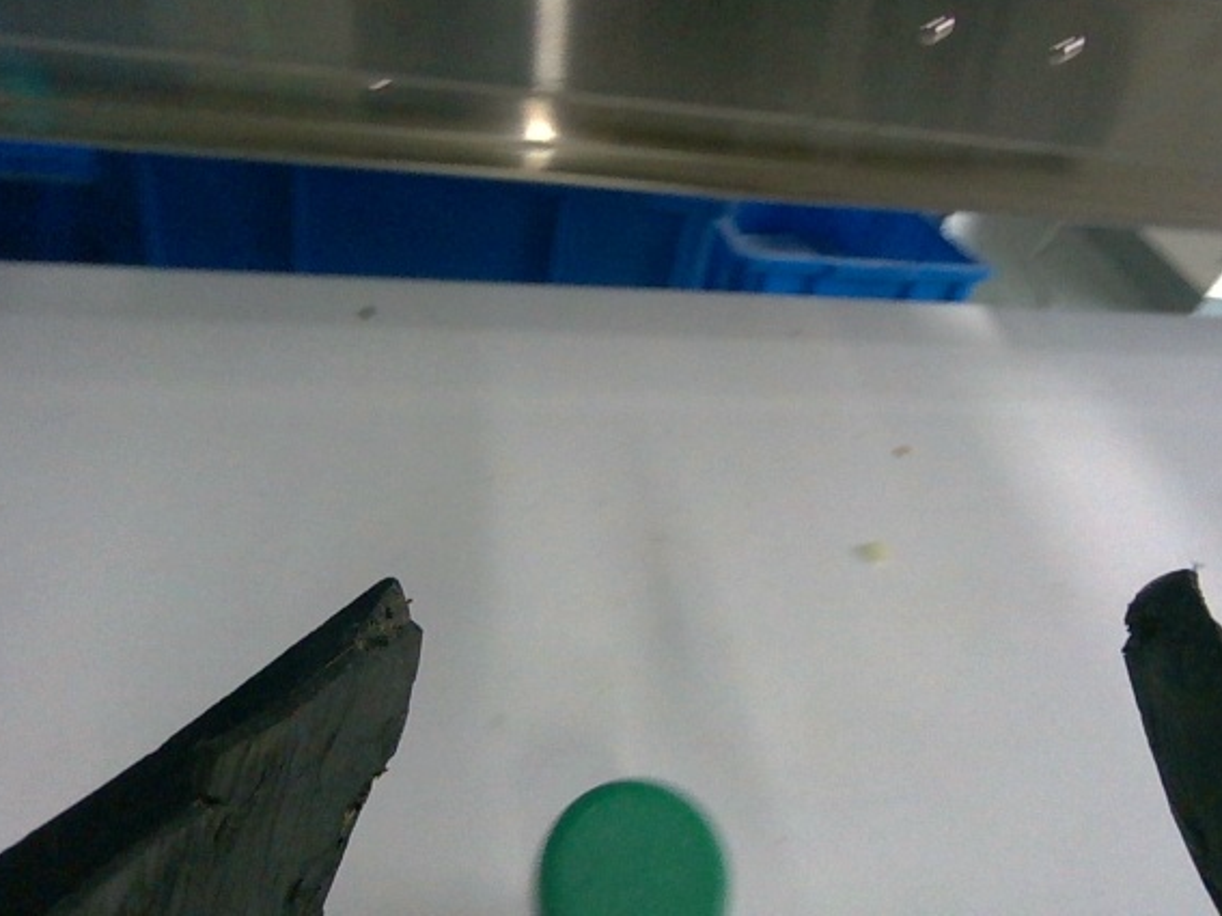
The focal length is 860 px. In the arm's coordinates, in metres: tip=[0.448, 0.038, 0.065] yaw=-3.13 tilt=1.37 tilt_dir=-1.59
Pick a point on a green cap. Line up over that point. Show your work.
Green cap: at (632, 858)
Going straight down, the gripper lands at: (673, 882)
Error right in the picture ≈ -0.008 m
Error up in the picture ≈ 0.004 m
Picture right, in the arm's axes = (cos(yaw), sin(yaw)) = (cos(-3.13), sin(-3.13)) = (-1.000, -0.012)
Picture up, in the arm's axes = (-sin(yaw), cos(yaw)) = (0.012, -1.000)
Move = error right · picture right + error up · picture up = -0.008 · (-1.000, -0.012) + 0.004 · (0.012, -1.000) = (0.008, -0.004) m
Goal = tip + move = (0.448, 0.038) + (0.008, -0.004) = (0.456, 0.034) m
Distance to move = √(0.008² + (-0.004)²) = 0.009 m
Lined up before the move (within 0.02 m)? 0.009 < 0.02, so yes
